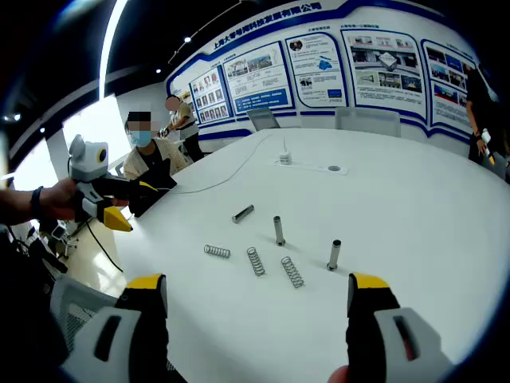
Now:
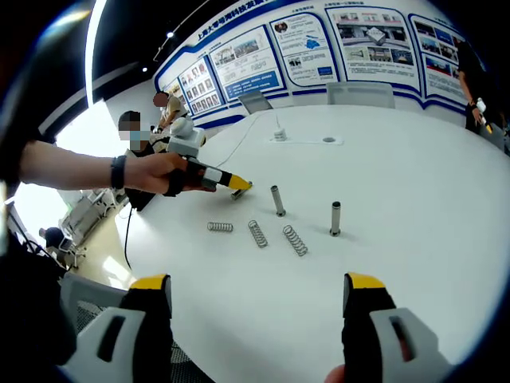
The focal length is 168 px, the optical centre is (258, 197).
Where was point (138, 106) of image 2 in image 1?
[149, 106]
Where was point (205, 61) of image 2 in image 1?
[218, 70]
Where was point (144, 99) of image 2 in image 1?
[155, 100]
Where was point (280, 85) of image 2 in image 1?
[289, 104]
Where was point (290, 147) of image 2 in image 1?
[294, 172]
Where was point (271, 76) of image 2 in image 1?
[281, 94]
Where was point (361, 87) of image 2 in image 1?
[369, 113]
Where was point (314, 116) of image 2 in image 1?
[320, 140]
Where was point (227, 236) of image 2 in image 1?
[224, 261]
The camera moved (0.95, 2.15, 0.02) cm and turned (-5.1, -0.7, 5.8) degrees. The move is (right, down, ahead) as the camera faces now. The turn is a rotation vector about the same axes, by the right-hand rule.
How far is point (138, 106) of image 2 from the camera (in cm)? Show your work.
Match in image 1: (149, 106)
Lens distortion: too large to triangulate
Estimated depth: about 313.8 cm
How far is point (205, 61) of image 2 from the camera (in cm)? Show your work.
Match in image 1: (218, 70)
Lens distortion: too large to triangulate
Estimated depth: about 215.0 cm
